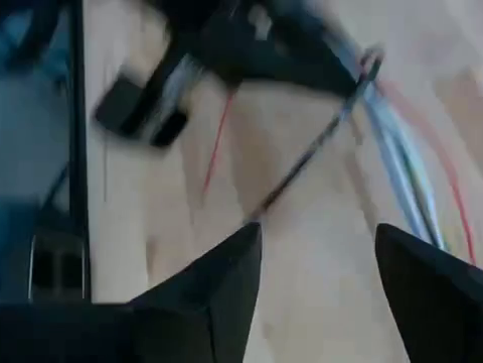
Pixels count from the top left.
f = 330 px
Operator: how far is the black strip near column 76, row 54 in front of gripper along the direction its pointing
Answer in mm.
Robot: 309mm.
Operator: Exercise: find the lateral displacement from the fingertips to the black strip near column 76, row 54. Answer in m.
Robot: Left by 0.262m.
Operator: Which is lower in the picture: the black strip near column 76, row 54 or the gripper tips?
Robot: The gripper tips.
